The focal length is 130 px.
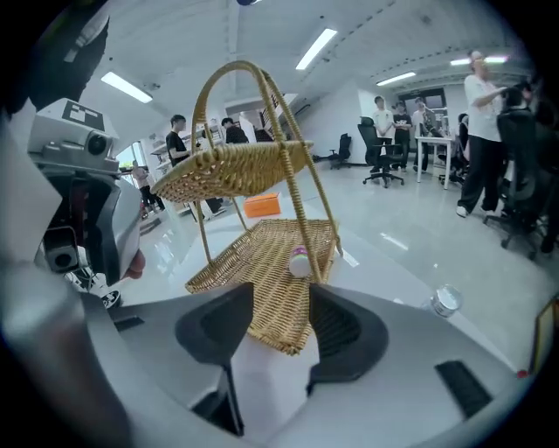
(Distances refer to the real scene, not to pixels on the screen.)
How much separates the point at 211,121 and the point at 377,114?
377.7 centimetres

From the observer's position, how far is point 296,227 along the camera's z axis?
0.337 metres

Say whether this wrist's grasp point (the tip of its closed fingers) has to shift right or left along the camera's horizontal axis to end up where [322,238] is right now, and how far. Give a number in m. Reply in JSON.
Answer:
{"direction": "right", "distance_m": 0.102}

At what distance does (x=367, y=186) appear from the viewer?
1.879 metres

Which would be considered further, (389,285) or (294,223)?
(294,223)

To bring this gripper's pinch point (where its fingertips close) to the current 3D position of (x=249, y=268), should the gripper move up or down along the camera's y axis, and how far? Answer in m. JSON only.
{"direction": "down", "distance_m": 0.042}

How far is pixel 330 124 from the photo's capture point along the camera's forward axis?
3.925 m

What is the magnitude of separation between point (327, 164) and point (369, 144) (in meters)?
2.659

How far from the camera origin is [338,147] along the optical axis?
162.29 inches

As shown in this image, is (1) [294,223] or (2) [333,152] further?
(2) [333,152]

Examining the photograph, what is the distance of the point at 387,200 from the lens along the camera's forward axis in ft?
4.336

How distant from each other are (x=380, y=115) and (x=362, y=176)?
148.5cm

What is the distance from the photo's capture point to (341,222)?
119.6cm

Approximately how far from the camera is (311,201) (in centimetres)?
184.5

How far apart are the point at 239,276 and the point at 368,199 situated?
177.4cm

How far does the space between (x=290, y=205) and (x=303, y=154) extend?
437mm

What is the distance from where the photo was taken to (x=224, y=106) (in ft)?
8.845

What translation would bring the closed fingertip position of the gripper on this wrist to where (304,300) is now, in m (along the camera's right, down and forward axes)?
(0.043, 0.061, 0.069)

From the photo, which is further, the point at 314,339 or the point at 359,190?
the point at 359,190

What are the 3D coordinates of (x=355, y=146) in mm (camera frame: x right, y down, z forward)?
(2395, -2402, 3498)

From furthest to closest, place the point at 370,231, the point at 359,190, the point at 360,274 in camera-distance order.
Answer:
the point at 359,190, the point at 370,231, the point at 360,274

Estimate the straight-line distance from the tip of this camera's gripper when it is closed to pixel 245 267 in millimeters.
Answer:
179

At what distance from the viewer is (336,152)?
4270 mm

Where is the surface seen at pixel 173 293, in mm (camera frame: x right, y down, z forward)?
(-273, 181, 260)

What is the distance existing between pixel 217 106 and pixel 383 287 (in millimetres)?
4465

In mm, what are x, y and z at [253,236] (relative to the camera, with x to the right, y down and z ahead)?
(-70, 37, 347)

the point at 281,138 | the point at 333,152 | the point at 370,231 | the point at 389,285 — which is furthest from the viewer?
the point at 333,152
